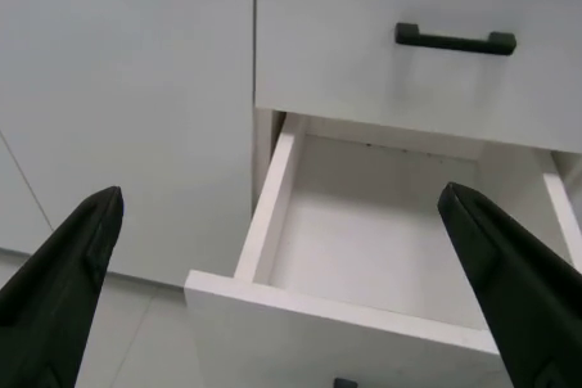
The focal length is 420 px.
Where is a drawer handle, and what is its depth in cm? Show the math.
Position in the image: (500, 44)
Endpoints: (394, 33), (516, 45)
Size in pixels = sqrt((516 - 394)^2 + (45 - 33)^2) = 123 px
Real size ≈ 10.2 cm
Depth = focal length * real size / size in pixels = 420 * 10.2 / 123 = 34.8 cm
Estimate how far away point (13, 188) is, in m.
0.698
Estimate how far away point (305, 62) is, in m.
0.421
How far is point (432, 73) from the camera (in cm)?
40.0
